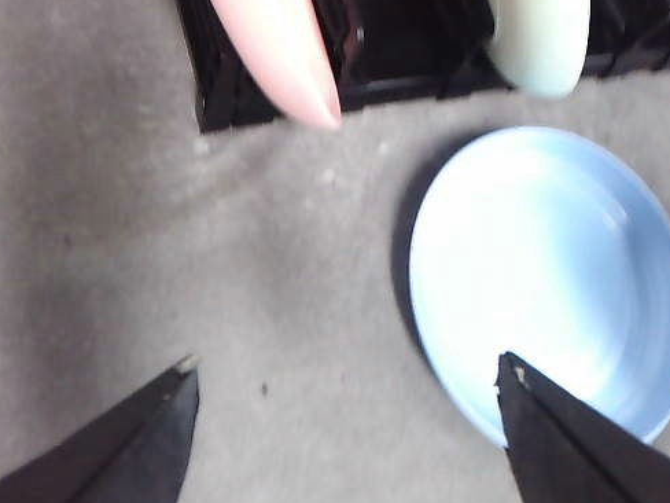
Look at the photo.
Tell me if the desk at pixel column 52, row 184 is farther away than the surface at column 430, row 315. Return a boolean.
false
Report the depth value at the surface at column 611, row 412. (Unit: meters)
Depth: 0.384 meters.
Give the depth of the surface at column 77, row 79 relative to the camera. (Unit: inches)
Roughly 13.2 inches from the viewpoint.
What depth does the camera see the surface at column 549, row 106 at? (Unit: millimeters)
About 438 millimeters.
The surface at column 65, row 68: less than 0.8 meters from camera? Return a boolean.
true
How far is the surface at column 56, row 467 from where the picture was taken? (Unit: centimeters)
Somewhere near 8.6 centimeters.
